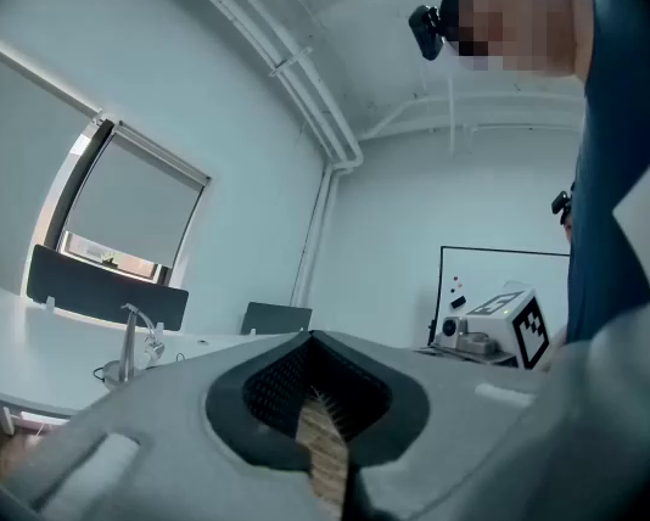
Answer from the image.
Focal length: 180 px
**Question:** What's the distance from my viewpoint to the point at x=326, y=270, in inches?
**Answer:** 81.3 inches

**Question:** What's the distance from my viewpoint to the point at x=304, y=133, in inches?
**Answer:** 70.4 inches

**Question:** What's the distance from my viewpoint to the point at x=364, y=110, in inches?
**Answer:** 80.2 inches

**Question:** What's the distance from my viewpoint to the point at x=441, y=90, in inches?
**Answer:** 57.9 inches

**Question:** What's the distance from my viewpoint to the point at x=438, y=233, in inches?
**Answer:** 67.4 inches

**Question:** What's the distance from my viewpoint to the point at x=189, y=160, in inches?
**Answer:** 37.4 inches

